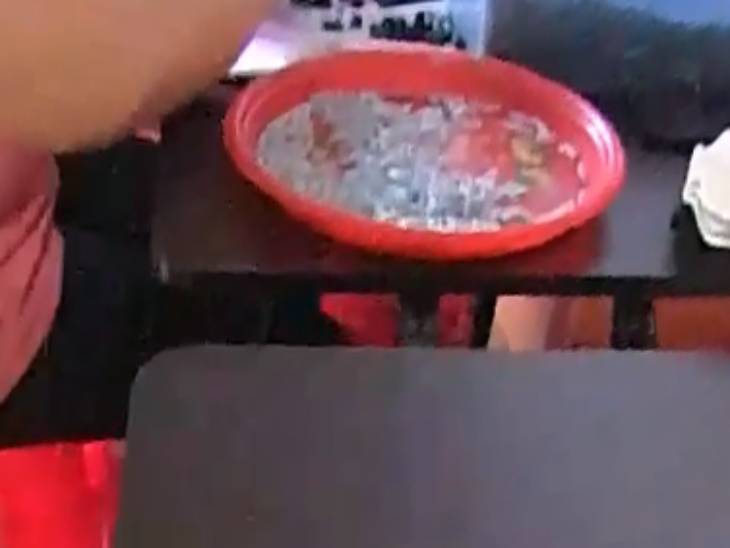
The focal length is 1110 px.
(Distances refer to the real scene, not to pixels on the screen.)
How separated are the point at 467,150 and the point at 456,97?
6.7 cm

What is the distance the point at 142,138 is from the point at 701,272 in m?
0.368

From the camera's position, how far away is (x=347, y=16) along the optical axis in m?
0.957

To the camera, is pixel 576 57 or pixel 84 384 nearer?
pixel 84 384

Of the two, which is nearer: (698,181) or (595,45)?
(698,181)

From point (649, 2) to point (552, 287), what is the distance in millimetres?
329

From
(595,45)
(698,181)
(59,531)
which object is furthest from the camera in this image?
(59,531)

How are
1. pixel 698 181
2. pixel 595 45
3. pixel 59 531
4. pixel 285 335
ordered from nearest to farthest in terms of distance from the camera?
pixel 698 181
pixel 285 335
pixel 595 45
pixel 59 531

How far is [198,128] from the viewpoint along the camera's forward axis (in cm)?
71.2

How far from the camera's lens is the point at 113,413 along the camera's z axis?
851 millimetres

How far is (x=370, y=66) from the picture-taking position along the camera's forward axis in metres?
0.788

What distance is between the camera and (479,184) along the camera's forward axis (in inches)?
27.02

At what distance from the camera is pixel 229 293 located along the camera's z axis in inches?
31.17

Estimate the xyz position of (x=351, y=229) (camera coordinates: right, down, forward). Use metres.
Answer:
(-0.007, -0.025, 0.615)

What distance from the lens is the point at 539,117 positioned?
2.607 feet

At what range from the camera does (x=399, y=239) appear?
62.3cm

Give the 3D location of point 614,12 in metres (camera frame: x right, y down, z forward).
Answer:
(0.197, -0.206, 0.873)

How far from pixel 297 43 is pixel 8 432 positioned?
36.9 centimetres

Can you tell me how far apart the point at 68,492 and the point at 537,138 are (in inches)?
20.55

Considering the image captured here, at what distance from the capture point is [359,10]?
94.9cm

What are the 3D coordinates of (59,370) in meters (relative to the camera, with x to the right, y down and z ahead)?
(-0.229, 0.073, 0.835)

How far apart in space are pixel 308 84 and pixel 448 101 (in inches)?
3.96
